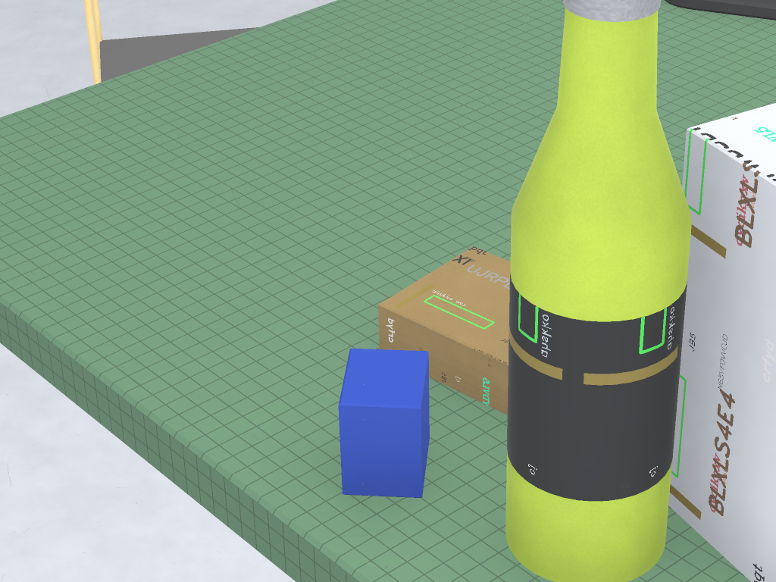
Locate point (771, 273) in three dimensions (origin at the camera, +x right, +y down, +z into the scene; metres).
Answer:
(0.125, -0.006, 0.564)

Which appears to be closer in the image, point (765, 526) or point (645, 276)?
point (645, 276)

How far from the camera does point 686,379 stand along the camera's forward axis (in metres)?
0.627

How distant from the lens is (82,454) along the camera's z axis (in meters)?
1.976

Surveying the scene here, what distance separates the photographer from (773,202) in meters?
0.552

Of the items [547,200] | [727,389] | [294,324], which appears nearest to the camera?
[547,200]

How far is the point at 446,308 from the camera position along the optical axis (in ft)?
2.418

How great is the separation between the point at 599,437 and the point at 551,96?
41.4 cm

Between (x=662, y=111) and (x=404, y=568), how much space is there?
40.2 cm

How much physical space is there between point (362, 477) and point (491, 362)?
79mm

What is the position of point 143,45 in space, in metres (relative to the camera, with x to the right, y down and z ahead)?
(-0.305, -0.306, 2.157)

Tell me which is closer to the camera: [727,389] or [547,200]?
[547,200]

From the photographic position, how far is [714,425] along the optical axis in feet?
2.030

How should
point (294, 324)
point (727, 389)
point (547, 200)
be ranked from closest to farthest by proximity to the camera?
point (547, 200) → point (727, 389) → point (294, 324)

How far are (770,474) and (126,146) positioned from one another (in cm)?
45.4

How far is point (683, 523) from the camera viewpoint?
65.5 cm

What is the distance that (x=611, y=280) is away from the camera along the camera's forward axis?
0.556 meters

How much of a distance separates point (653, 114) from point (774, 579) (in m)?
0.178

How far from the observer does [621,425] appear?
58.8cm

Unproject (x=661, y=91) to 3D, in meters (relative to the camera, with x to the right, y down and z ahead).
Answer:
(0.154, -0.113, 0.974)

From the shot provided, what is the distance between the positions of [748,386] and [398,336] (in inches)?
7.52

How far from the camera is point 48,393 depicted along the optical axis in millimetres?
2079
